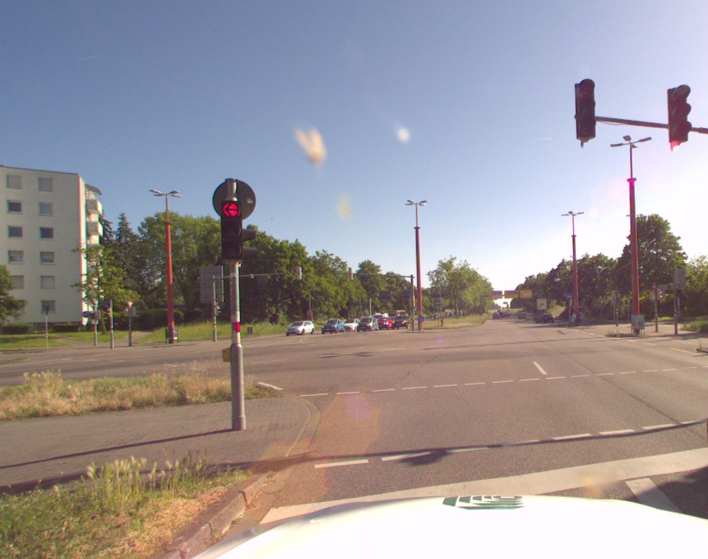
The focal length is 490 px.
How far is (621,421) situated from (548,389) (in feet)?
9.93

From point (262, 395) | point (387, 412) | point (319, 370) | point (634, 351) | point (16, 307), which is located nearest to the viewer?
point (387, 412)

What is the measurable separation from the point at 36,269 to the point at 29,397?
62366mm

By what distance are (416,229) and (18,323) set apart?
4258 cm

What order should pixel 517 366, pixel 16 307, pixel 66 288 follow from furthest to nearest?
pixel 66 288 > pixel 16 307 > pixel 517 366

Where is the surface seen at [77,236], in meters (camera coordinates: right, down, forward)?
(-30.64, -4.70, 67.35)

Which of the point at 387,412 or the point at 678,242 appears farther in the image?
the point at 678,242

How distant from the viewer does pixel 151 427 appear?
7979mm

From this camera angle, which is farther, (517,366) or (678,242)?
(678,242)

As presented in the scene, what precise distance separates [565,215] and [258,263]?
39.6 meters

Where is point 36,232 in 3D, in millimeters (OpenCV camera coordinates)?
(-34194, -4885, 66357)

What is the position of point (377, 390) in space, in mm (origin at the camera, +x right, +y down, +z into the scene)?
(565, 2323, 10390)

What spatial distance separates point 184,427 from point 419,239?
42197 mm

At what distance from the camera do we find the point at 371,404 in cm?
870

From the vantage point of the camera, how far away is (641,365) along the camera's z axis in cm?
1201

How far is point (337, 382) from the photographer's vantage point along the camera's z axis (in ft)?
39.0

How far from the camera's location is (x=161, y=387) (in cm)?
1051

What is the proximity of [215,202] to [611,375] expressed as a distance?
30.0ft

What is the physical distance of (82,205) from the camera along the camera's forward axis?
232 ft

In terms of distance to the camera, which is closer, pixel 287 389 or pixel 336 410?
pixel 336 410

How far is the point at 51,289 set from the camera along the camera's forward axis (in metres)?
66.1

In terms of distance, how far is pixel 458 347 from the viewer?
70.6 ft

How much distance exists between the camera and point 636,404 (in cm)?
710
